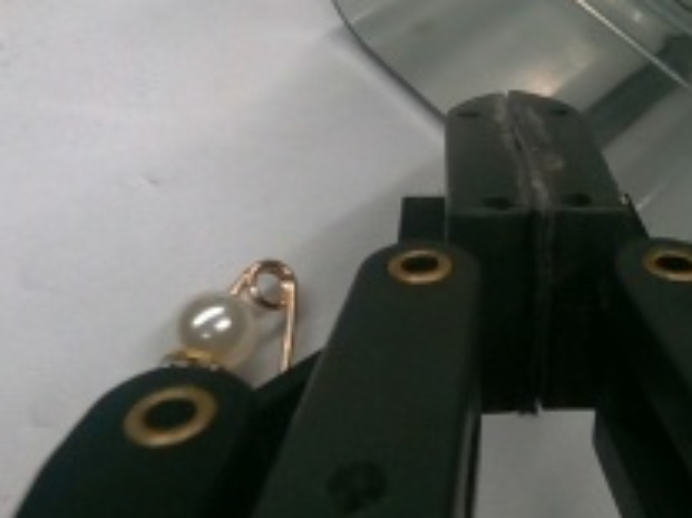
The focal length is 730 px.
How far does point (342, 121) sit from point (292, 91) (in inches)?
0.46

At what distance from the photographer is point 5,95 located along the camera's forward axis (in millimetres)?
138

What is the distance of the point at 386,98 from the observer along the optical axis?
0.456ft

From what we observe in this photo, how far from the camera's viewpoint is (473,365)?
0.06 metres

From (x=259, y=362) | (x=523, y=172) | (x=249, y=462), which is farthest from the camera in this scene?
(x=259, y=362)

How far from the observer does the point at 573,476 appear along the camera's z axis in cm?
10.8

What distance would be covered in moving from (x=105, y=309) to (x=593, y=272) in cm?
7.6

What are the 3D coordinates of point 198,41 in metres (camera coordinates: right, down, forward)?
(-0.028, -0.042, 0.145)

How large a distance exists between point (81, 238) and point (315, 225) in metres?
0.04

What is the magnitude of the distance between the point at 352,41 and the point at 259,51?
18 mm

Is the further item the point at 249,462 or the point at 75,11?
the point at 75,11

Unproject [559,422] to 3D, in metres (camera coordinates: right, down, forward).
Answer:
(0.033, 0.025, 0.111)

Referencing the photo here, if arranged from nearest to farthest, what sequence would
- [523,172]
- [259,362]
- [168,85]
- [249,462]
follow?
[249,462]
[523,172]
[259,362]
[168,85]

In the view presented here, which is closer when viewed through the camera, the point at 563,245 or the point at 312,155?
the point at 563,245

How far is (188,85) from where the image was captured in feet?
0.46

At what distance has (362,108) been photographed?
0.14m

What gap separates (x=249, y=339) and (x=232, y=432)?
5.4cm

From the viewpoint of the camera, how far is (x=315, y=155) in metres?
0.13

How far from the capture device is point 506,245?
82 millimetres

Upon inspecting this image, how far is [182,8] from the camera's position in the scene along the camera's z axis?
14.8 cm

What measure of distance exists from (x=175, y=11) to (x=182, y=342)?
0.229 ft

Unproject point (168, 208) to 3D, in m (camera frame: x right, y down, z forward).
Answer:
(-0.029, -0.009, 0.128)

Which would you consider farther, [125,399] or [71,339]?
[71,339]
